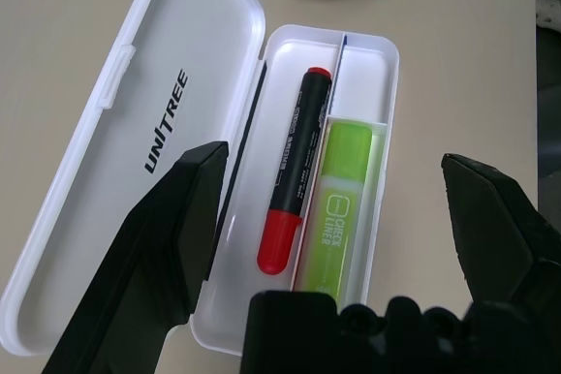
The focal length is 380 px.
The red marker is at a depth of 0.201 m.
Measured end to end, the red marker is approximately 0.122 m.
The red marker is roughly 0.018 m across.
